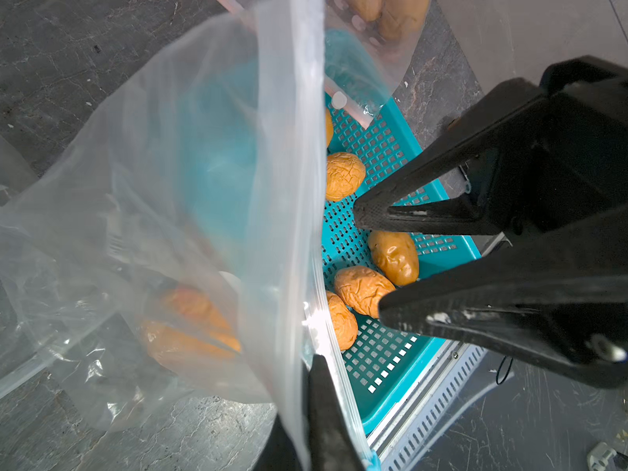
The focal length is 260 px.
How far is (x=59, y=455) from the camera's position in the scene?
0.260m

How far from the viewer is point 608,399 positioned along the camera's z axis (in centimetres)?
59.7

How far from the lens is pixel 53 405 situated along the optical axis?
26.1 centimetres

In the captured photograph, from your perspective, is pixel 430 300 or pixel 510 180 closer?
pixel 430 300

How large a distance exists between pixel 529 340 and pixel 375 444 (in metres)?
0.385

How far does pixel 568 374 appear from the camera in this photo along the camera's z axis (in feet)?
0.303

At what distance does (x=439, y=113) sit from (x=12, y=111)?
612mm

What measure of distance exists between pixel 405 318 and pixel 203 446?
0.332 m

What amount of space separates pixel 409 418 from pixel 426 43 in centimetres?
62.1

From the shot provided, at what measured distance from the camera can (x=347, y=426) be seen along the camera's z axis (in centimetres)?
6.9

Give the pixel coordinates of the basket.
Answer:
(459, 245)

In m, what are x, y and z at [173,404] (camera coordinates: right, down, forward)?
(-0.157, 0.176, 0.299)

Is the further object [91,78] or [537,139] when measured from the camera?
[91,78]

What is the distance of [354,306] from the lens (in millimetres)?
346

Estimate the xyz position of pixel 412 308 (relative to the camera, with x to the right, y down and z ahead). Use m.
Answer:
(0.032, 0.022, 0.087)

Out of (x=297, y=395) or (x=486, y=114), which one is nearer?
(x=297, y=395)

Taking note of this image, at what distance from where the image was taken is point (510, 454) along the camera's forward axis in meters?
0.478

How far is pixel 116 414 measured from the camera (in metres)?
0.279
